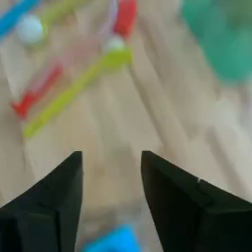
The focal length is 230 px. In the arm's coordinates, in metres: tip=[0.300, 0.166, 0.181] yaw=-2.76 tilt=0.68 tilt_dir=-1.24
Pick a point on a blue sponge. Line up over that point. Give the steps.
Blue sponge: at (110, 240)
Going straight down, the gripper lands at: (98, 188)
Error right in the image ≈ 0.015 m
Error up in the image ≈ -0.062 m
Image right, in the arm's axes = (cos(yaw), sin(yaw)) = (cos(-2.76), sin(-2.76)) = (-0.928, -0.372)
Image up, in the arm's axes = (-sin(yaw), cos(yaw)) = (0.372, -0.928)
Move = error right × image right + error up × image up = 0.015 × (-0.928, -0.372) + (-0.062) × (0.372, -0.928) = (-0.037, 0.052) m
Goal = tip + move = (0.300, 0.166) + (-0.037, 0.052) = (0.263, 0.218) m
Distance to move = √((-0.037)² + 0.052²) = 0.064 m
Lined up to begin with (within 0.02 m)? 0.064 ≥ 0.02, so no
